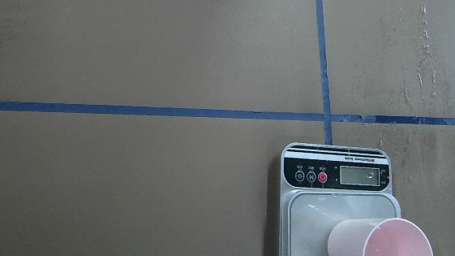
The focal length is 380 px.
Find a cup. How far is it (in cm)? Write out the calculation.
Pixel: (372, 250)
Edge pixels: (328, 250), (431, 250)
Size in the image = 431 − 328 = 103 px
Actual size ≈ 10.1 cm
Depth = focal length × actual size / size in the image = 380 × 10.1 / 103 = 37.3 cm
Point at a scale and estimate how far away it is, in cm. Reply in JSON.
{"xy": [331, 184], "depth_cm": 45.2}
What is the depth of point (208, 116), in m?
0.45
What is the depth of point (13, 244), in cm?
37.6
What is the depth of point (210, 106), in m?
0.45
